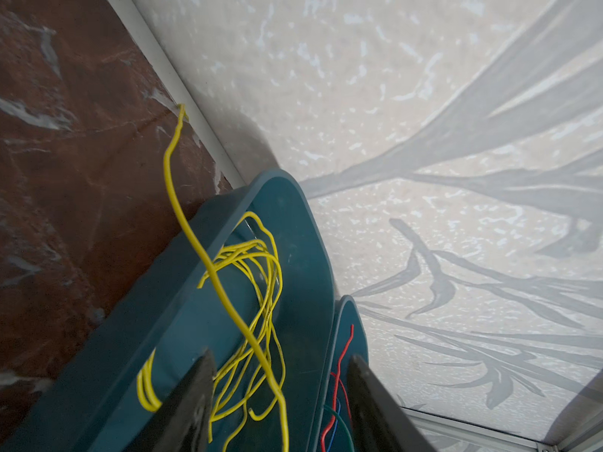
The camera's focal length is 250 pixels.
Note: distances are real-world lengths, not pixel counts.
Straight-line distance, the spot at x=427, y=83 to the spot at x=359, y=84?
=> Best guess: 1.7in.
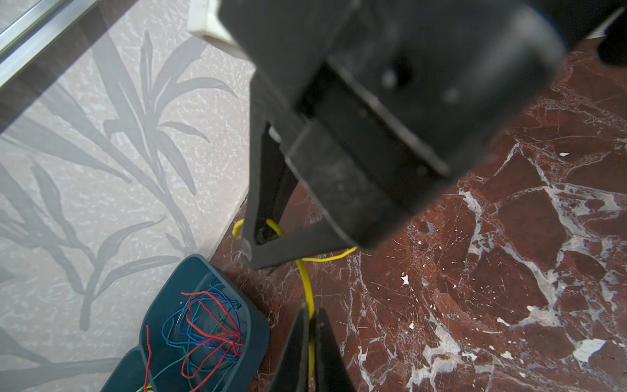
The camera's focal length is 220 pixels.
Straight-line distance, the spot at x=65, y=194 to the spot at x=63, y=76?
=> Best guess: 6.4in.
